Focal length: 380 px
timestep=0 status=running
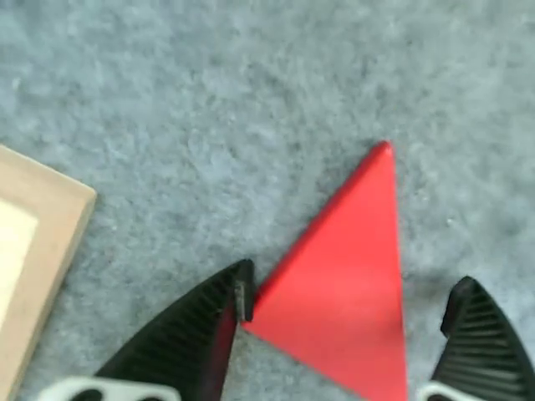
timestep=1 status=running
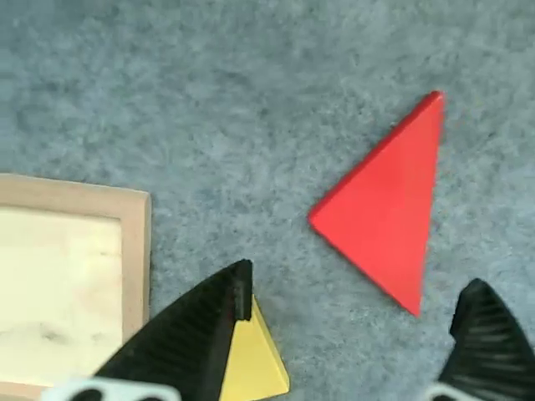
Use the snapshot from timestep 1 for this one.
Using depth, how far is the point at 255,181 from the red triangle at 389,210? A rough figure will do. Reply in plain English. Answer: roughly 2 inches
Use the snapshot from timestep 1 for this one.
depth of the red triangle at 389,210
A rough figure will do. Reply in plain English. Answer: 6 inches or so.
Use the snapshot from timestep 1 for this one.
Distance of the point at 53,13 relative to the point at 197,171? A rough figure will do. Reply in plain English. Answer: I'd say 3 inches.
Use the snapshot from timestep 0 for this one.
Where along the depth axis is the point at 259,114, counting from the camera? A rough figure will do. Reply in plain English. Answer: Somewhere near 4 inches.
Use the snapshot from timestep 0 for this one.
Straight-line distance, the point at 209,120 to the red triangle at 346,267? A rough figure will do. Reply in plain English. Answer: About 2 inches, straight-line.
